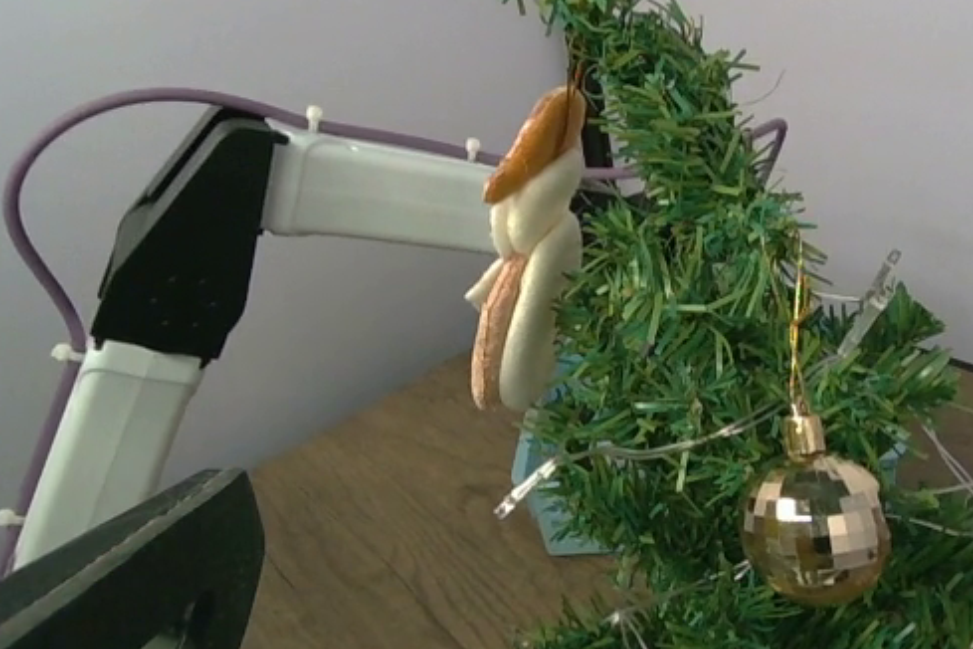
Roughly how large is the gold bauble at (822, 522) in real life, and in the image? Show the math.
Real size ≈ 3.7 cm
Opposite edges: (776, 588), (862, 466)
Apparent size = √((862 − 776)² + (588 − 466)²) = 149 px
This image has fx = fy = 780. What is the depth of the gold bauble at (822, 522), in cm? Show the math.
Distance from the camera = focal length × real size ÷ apparent size = 780 × 3.7 ÷ 149 = 19.4 cm
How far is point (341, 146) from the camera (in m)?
0.409
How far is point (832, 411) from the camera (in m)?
0.215
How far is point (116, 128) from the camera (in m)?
0.697
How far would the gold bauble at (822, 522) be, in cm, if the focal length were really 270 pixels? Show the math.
Distance from the camera = focal length × real size ÷ apparent size = 270 × 3.7 ÷ 149 = 6.7 cm
